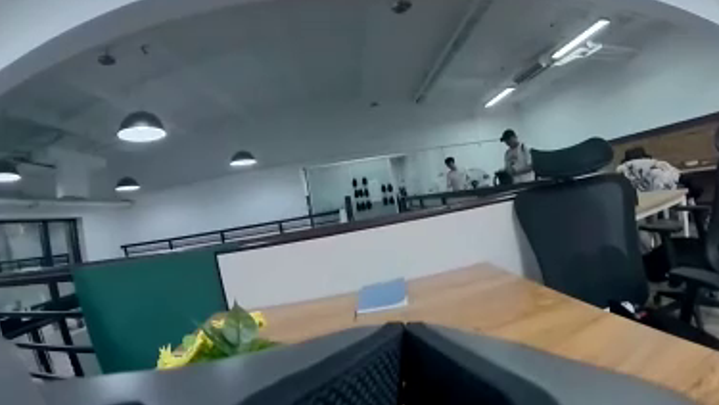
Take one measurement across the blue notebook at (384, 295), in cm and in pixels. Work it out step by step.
Actual size ~ 15.5 cm
Opposite edges: (357, 301), (408, 291)
Size in pixels = sqrt((408 - 357)**2 + (301 - 291)**2) = 52 px
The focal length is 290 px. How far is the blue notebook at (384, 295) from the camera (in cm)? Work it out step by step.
Depth = focal length * actual size / size in pixels = 290 * 15.5 / 52 = 86.4 cm
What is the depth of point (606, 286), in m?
0.933
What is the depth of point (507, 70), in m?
5.417
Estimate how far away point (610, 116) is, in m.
4.547
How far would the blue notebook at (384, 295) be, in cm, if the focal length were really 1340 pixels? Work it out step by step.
Depth = focal length * actual size / size in pixels = 1340 * 15.5 / 52 = 399.4 cm
